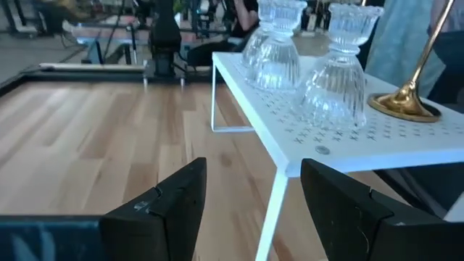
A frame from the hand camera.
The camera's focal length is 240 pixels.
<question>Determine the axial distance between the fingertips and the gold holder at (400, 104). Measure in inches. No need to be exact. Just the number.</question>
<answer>5</answer>
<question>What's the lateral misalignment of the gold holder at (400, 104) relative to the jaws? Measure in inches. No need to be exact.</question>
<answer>6 to the right</answer>
